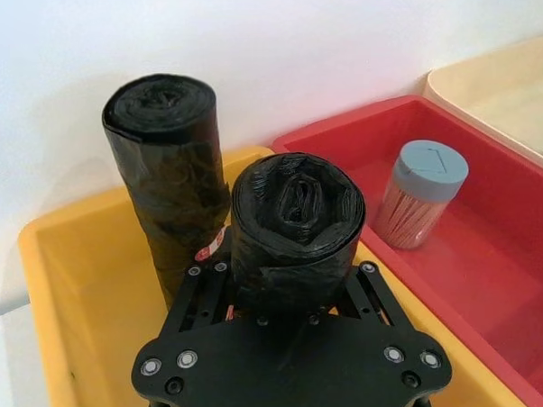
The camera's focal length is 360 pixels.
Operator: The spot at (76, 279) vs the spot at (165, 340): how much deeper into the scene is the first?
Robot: The additional distance from the camera to the spot at (76, 279), beyond the spot at (165, 340), is 14.7 cm.
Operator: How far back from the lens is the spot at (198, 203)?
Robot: The photo places the spot at (198, 203) at a depth of 16.6 cm.
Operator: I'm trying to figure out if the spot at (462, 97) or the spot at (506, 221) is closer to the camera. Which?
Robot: Of the spot at (462, 97) and the spot at (506, 221), the shallower in depth is the spot at (506, 221).
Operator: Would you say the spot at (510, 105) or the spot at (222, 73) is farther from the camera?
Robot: Between the spot at (222, 73) and the spot at (510, 105), the one that lies farther from the camera is the spot at (510, 105).
